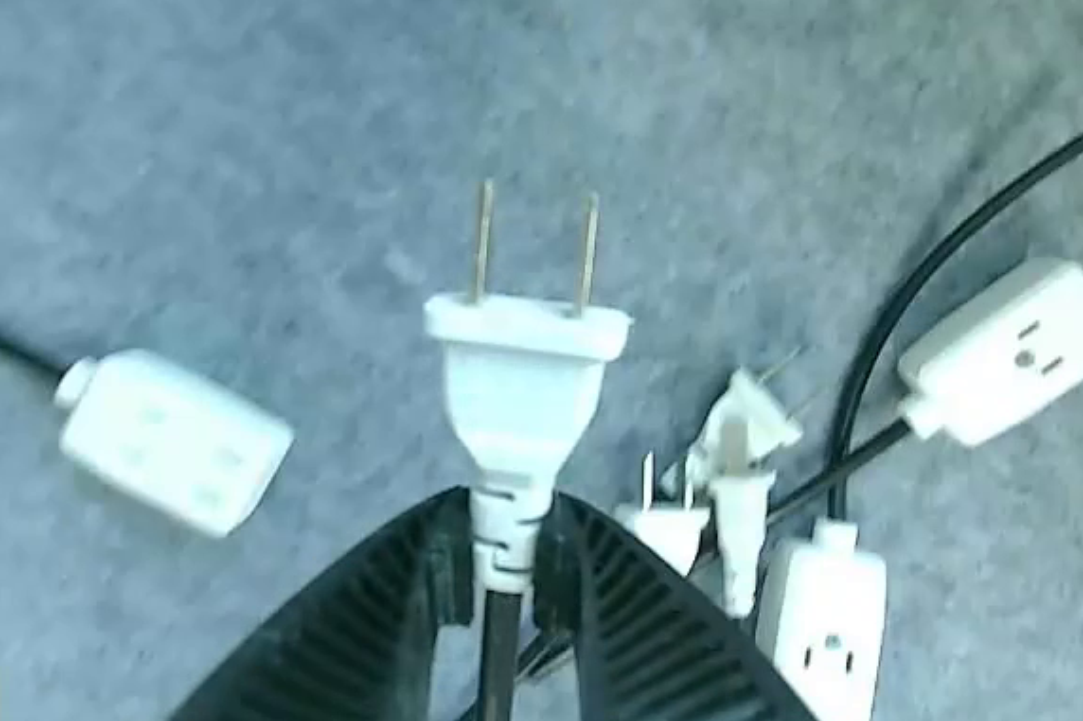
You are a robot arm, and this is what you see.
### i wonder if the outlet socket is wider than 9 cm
No.

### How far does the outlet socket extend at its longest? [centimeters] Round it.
6 cm.

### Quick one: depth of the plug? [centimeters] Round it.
12 cm.

